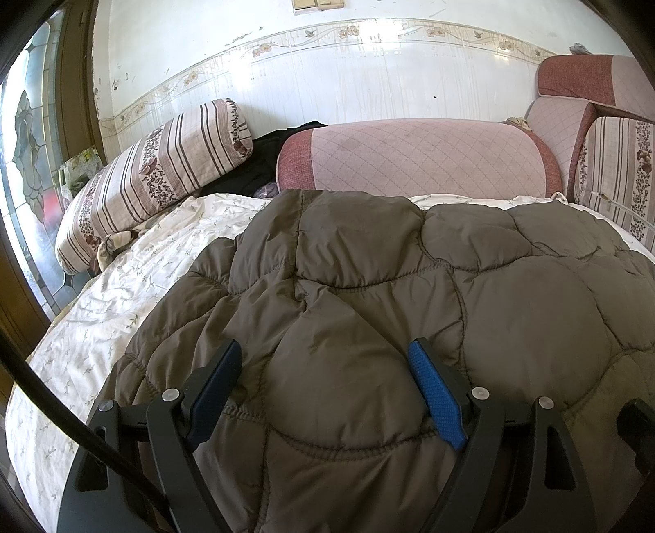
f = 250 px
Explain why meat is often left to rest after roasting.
Resting lets the juices settle back through the meat, so less runs out when it is carved.
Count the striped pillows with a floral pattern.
There are two striped pillows with a floral pattern.
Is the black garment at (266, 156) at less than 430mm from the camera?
No
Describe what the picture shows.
A puffy brown quilted item lies on a pale floral sheet in front of black gripper jaws, with pink and striped cushions against a white wall behind it.
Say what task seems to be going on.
A pair of grippers seems to be handling or folding a quilted item on a bed.
